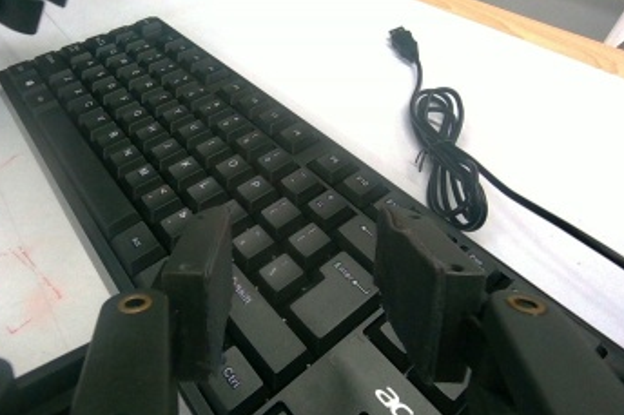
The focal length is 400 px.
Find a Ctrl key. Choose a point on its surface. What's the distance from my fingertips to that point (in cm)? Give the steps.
Where the fingertips would meet: pixel (300, 238), depth: about 11.2 cm
Ctrl key: pixel (234, 390), depth: about 12.7 cm
Ahead = object depth - fingertip depth = 12.7 - 11.2 = 1.5 cm
Right of the fingertips: about -2.0 cm
Down from the fingertips: about 5.0 cm
Total distance = sqrt(ahead^2 + right^2 + down^2) = sqrt(1.5^2 + (-2.0)^2 + 5.0^2) = 5.6 cm
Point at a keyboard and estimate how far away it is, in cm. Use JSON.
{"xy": [167, 142], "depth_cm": 20.8}
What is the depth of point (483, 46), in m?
0.319
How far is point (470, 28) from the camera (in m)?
0.340
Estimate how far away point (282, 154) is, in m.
0.198
